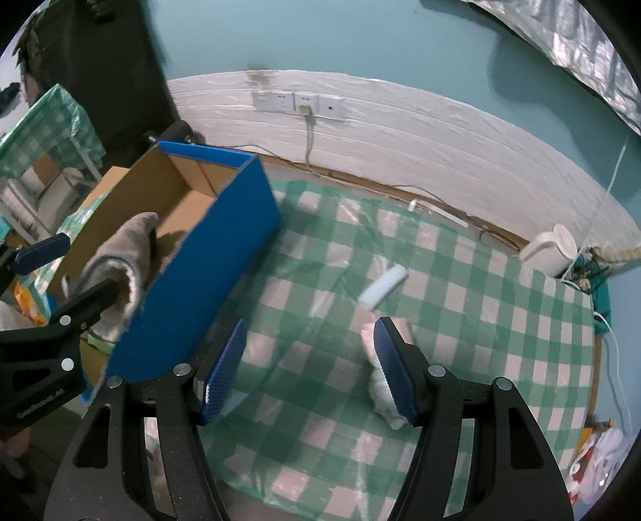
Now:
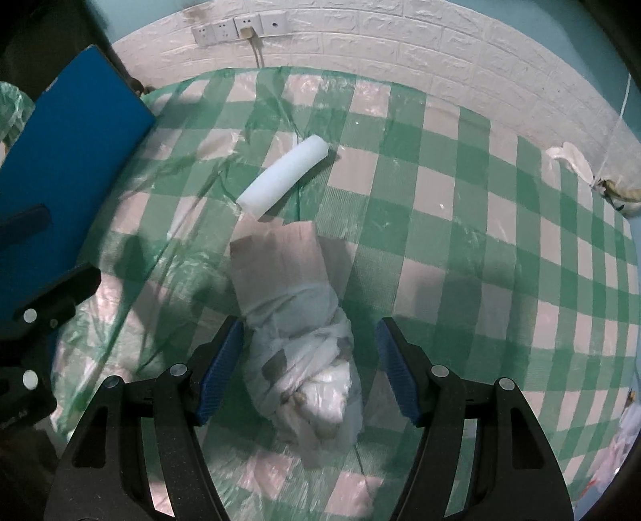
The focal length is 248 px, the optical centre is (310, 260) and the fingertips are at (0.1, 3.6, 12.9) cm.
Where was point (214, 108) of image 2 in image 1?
[328, 223]
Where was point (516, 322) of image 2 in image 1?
[494, 365]
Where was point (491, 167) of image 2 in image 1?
[488, 280]
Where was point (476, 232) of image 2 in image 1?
[475, 318]
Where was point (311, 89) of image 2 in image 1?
[393, 224]
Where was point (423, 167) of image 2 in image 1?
[450, 282]
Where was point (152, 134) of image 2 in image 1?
[283, 234]
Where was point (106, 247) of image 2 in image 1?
[257, 314]
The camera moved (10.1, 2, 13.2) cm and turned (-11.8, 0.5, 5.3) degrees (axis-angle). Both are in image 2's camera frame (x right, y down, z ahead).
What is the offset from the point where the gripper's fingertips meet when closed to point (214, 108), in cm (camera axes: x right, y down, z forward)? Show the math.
In image 1: (328, 223)
Lens distortion: too large to triangulate
Estimated depth: about 18.1 cm
Right of the camera: about -8.6 cm
Down from the camera: about -13.7 cm
Offset = (right, down, depth) - fingertips = (-8.6, -13.7, 18.1) - (0.1, 3.6, 12.9) = (-8.7, -17.3, 5.2) cm
Between the fingers? no
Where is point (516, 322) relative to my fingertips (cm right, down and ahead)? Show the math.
In image 1: (494, 365)
Lens distortion: too large to triangulate
Estimated depth: about 12.3 cm
Right of the camera: about 14.3 cm
Down from the camera: about 4.3 cm
Offset = (right, down, depth) - fingertips = (14.3, 4.3, 12.3) - (0.1, 3.6, 12.9) = (14.2, 0.7, -0.6) cm
Between the fingers? no
